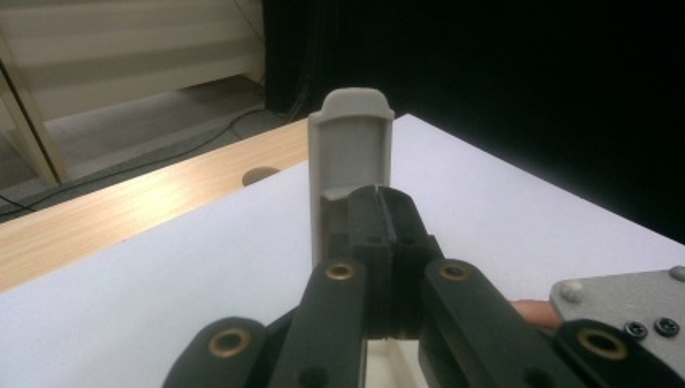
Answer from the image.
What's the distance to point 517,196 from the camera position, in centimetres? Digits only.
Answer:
39.5
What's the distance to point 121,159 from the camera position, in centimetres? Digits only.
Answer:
142.6
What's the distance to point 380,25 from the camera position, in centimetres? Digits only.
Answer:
110.7
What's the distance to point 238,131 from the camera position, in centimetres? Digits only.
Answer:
168.7
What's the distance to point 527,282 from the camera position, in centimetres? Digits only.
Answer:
30.0
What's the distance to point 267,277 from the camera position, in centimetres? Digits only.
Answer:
26.9
